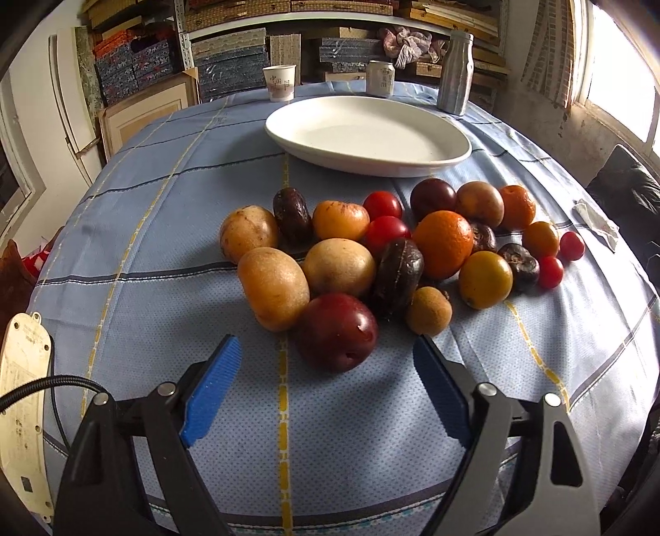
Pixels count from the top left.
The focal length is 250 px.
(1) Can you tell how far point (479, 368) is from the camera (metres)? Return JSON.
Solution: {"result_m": 0.116}
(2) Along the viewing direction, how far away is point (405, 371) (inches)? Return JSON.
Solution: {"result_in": 4.8}
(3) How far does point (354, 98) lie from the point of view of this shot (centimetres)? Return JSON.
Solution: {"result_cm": 34.7}
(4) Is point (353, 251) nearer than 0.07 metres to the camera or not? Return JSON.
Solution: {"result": false}
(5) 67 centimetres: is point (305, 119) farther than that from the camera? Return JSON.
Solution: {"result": false}
